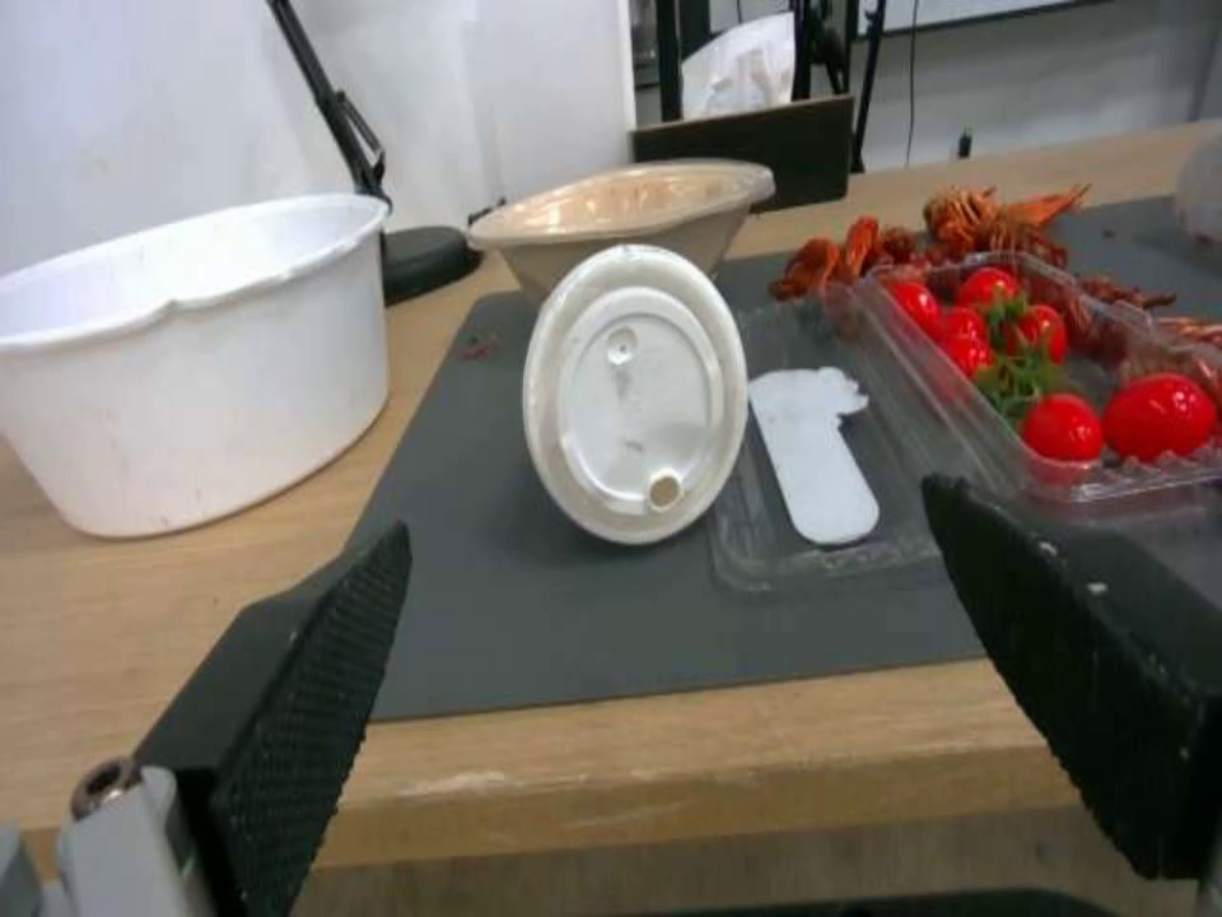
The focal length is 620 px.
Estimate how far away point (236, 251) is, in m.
0.453
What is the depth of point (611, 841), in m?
0.187
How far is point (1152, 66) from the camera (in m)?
2.565
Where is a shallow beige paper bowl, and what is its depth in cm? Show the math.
Position in the image: (536, 240)
Edges: (497, 250), (750, 206)
Size in pixels = √((750 − 497)² + (250 − 206)²) = 257 px
Real size ≈ 16.4 cm
Depth = focal length × real size / size in pixels = 620 × 16.4 / 257 = 39.6 cm
